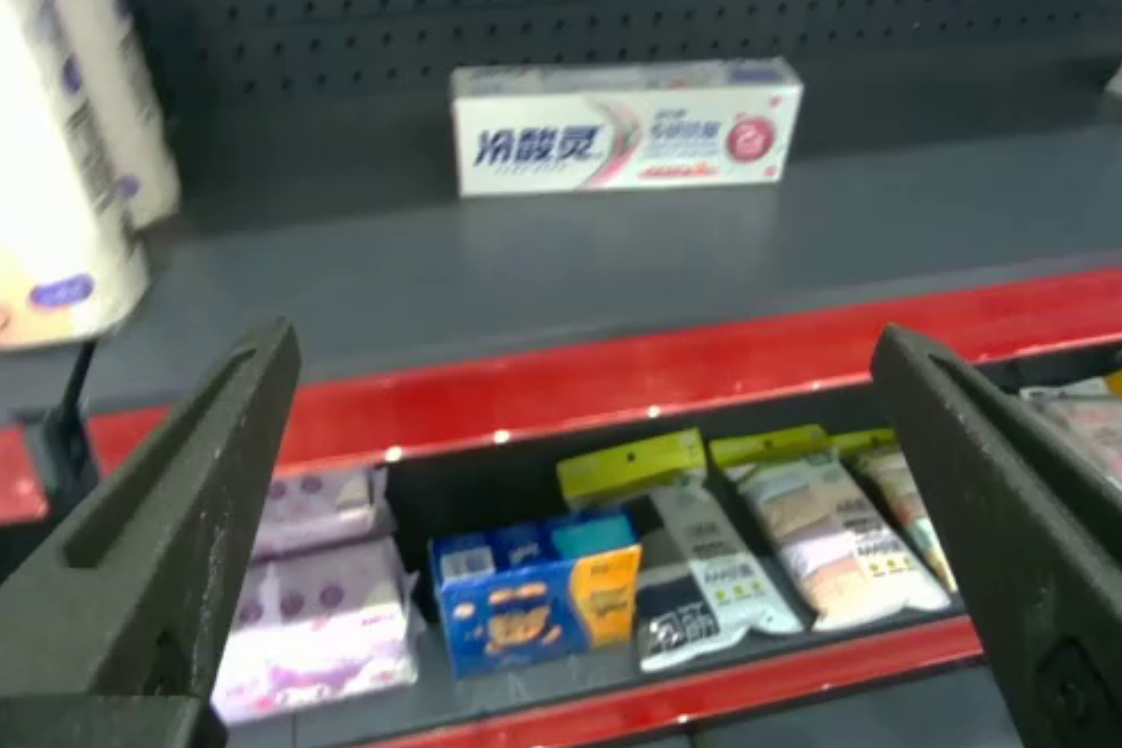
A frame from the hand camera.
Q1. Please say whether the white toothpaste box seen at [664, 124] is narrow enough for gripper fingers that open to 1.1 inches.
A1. Nope.

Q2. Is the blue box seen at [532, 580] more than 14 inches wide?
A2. Nope.

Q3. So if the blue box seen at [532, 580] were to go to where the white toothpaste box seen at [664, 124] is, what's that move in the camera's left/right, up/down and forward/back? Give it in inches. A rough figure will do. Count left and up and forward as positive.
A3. -3, +12, -6

